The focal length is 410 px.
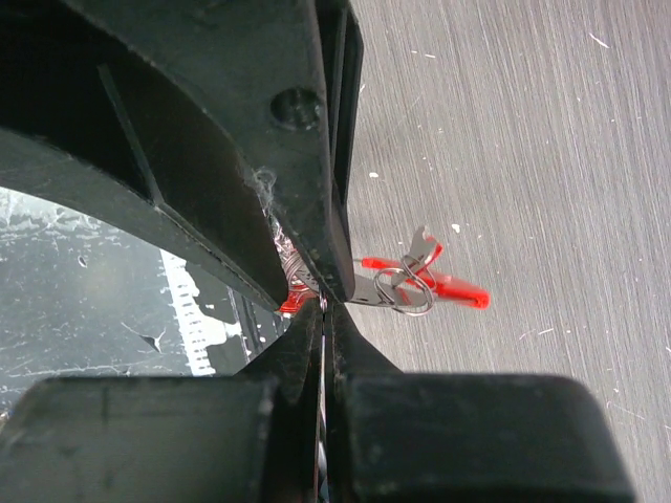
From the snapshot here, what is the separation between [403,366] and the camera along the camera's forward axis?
465mm

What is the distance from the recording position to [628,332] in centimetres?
44.9

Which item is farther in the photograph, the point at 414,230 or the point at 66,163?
the point at 414,230

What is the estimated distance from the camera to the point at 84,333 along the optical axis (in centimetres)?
47.8

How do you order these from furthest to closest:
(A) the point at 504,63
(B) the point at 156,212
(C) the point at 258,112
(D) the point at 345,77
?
(A) the point at 504,63 > (D) the point at 345,77 > (B) the point at 156,212 > (C) the point at 258,112

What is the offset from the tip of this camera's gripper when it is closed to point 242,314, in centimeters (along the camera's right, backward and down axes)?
(-9.7, -31.9, 4.9)

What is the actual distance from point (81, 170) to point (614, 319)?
0.527m

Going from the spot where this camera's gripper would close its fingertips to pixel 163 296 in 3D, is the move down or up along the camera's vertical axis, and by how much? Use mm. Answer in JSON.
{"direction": "down", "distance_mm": 28}

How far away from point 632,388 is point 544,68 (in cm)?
36.3

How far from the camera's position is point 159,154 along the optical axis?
0.275 feet

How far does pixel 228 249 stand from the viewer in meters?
0.104

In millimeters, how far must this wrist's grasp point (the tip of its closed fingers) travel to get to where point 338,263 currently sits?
43

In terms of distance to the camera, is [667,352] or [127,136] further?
[667,352]

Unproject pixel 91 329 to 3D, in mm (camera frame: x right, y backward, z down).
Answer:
(-279, -478, 86)

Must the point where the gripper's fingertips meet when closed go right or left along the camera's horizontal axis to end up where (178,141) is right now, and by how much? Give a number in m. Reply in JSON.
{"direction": "left", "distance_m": 0.032}

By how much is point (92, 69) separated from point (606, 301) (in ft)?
1.694

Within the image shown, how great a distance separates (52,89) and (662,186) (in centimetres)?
54.4

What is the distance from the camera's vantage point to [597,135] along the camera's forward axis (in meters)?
0.432

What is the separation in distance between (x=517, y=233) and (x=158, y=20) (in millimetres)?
460

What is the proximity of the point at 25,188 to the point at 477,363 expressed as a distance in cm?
46.6

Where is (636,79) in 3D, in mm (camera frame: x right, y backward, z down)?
(320, -424, -185)

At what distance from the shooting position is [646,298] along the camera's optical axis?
445 millimetres

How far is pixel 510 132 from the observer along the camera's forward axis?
0.436 meters

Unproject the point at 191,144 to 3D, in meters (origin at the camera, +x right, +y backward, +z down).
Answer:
(-0.033, -0.097, -0.027)

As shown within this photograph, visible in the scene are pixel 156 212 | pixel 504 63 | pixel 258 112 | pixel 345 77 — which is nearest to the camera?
pixel 258 112

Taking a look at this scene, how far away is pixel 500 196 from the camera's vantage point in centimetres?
44.3

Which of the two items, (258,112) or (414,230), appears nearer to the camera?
(258,112)
